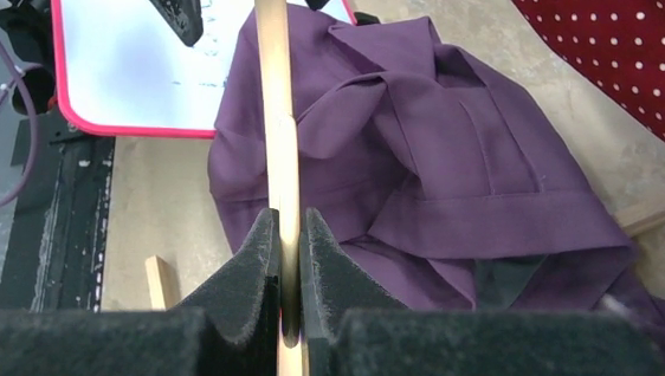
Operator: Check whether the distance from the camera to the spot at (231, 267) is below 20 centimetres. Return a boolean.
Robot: true
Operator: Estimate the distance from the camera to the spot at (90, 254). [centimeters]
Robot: 50.1 centimetres
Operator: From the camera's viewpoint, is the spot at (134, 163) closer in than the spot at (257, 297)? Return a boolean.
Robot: false
